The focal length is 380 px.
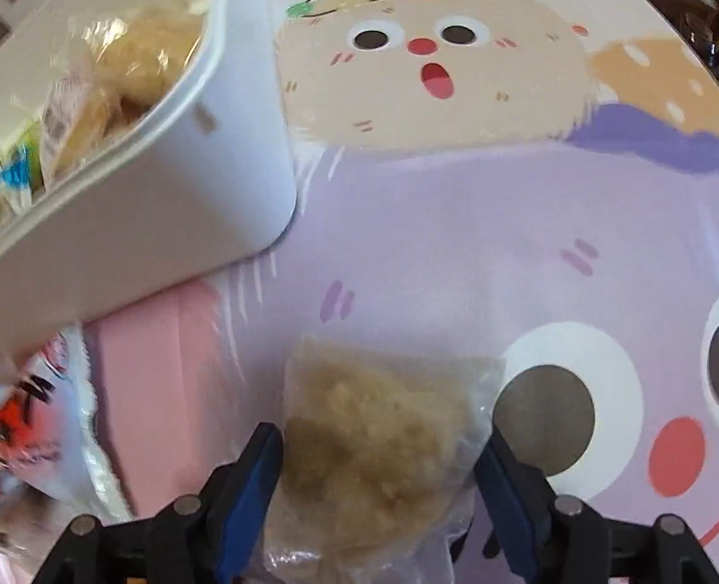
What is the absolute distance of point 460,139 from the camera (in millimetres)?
143

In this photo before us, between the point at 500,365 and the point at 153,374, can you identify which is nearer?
the point at 500,365

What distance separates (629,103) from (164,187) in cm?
19.8

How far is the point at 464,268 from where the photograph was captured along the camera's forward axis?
131 millimetres

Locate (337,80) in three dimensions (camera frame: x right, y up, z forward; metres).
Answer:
(-0.011, 0.101, 0.161)

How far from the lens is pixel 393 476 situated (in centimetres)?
9.6

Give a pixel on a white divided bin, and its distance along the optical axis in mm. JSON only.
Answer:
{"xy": [137, 201], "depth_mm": 79}

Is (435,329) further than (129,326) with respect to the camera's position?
No

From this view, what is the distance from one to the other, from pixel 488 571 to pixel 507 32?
0.247 metres

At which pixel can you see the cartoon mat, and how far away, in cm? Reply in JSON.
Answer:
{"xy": [561, 251], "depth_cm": 12.6}

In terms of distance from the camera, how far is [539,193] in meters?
0.133

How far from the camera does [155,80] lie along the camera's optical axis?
0.409 feet

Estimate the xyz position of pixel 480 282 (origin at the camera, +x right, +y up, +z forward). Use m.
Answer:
(0.042, 0.004, 0.129)

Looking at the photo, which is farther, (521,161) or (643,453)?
(521,161)

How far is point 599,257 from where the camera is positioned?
0.123m

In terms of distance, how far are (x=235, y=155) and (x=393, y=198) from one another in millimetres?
69

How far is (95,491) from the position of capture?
11.5cm

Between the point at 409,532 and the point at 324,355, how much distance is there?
0.192 ft

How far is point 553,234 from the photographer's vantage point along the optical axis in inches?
5.05
